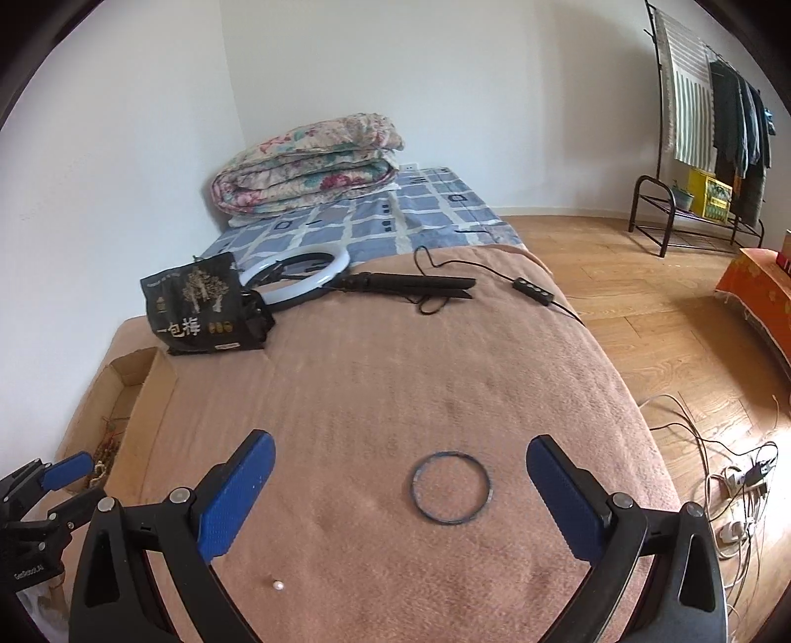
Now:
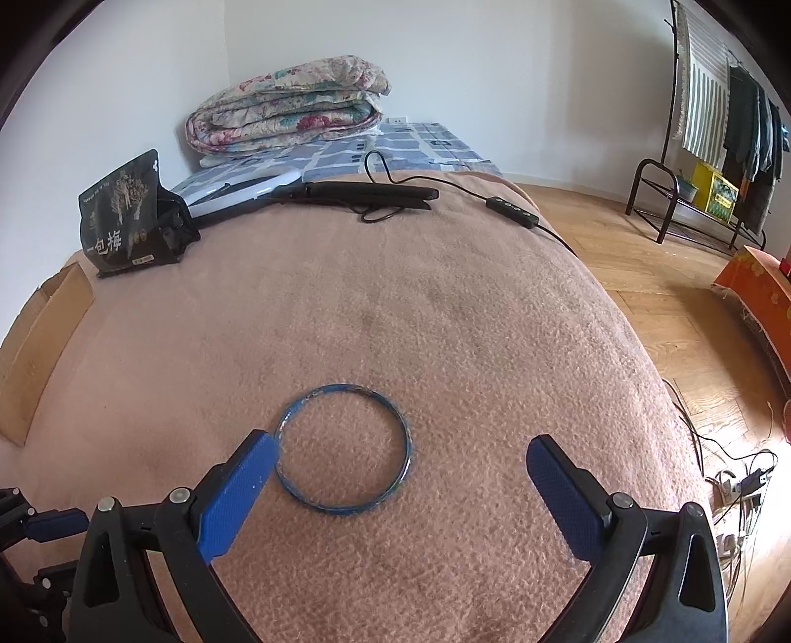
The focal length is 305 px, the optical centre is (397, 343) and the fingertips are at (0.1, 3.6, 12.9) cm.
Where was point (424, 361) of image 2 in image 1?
[491, 431]
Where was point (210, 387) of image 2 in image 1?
[352, 461]
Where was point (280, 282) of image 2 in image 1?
[376, 376]
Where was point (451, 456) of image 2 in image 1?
[512, 484]
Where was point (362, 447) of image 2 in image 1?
[464, 486]
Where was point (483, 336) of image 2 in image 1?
[523, 410]
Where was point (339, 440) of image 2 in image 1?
[451, 485]
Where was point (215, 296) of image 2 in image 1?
[323, 388]
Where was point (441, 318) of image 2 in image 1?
[496, 400]
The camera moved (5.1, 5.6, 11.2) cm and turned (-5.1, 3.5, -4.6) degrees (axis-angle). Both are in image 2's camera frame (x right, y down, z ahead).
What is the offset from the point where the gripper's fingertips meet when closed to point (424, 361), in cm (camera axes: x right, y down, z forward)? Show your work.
Same point in image 1: (491, 431)
Lens distortion: too large to triangulate
Depth ≈ 17.7 cm
Right of the camera = (x − centre x) × depth ÷ focal length = (424 − 397) × 17.7 ÷ 305 = 1.6 cm
Down from the camera = (y − centre y) × depth ÷ focal length = (361 − 343) × 17.7 ÷ 305 = 1.0 cm
Offset = (right, down, depth) − fingertips = (1.6, 1.0, 17.7) − (0.1, 3.6, 12.9) = (1.5, -2.6, 4.8) cm
Between the fingers? no
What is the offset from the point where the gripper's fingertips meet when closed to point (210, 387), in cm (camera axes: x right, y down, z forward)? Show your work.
Same point in image 1: (352, 461)
Lens distortion: too large to triangulate
Depth ≈ 16.7 cm
Right of the camera ≈ -12.0 cm
Down from the camera ≈ 2.8 cm
Offset = (right, down, depth) − fingertips = (-12.0, 2.8, 16.7) − (0.1, 3.6, 12.9) = (-12.1, -0.8, 3.8) cm
Between the fingers? no
